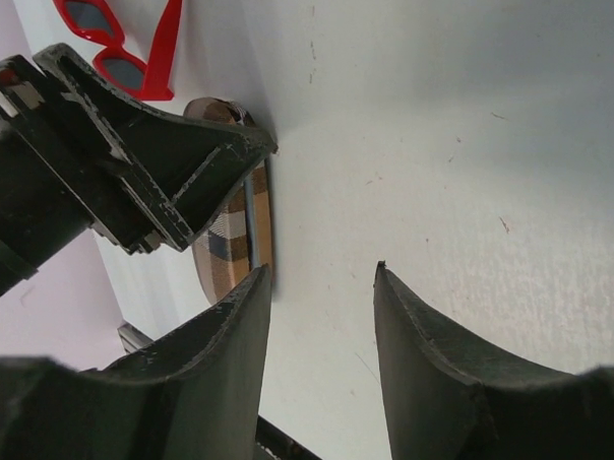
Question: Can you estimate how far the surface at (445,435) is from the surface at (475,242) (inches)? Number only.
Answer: 5.1

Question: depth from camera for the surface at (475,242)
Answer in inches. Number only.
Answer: 7.0

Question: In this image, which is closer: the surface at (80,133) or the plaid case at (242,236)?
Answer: surface at (80,133)

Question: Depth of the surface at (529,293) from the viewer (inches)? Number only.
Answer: 6.5

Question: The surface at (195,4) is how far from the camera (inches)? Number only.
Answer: 11.1

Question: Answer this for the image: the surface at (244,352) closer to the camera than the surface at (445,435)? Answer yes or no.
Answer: No

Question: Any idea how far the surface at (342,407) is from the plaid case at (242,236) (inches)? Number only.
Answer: 5.4

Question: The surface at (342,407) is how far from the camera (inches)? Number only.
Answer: 11.9

